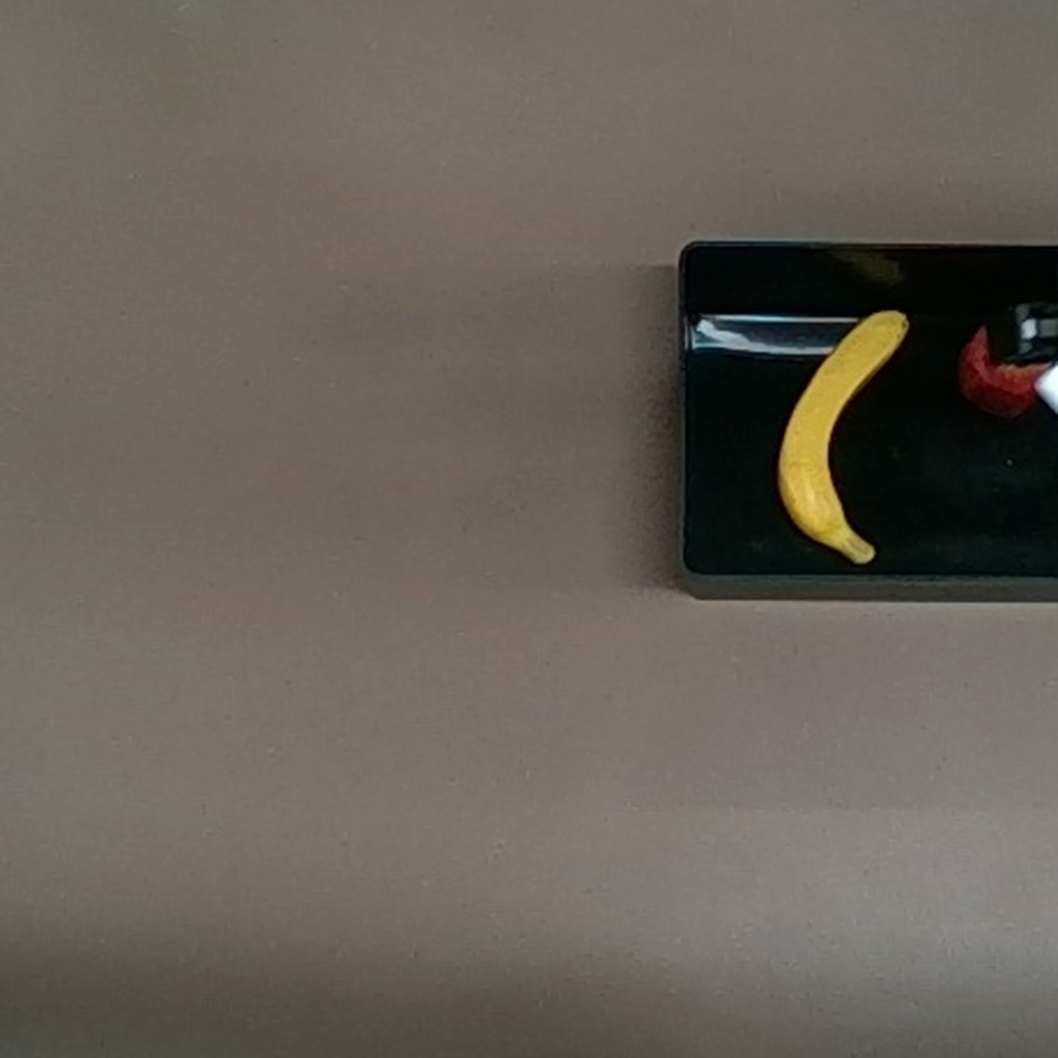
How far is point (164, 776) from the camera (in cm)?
103.7
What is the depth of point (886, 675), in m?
1.061
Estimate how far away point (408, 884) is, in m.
1.016
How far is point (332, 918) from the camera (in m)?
1.007
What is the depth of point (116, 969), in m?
0.998
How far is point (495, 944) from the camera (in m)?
1.003
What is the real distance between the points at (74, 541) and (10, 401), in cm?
12.5
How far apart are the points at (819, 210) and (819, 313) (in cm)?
9.0
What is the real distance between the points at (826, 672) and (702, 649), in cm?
8.9
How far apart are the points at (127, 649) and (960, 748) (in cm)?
59.0
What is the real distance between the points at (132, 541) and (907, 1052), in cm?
64.4
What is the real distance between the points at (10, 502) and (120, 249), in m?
0.212
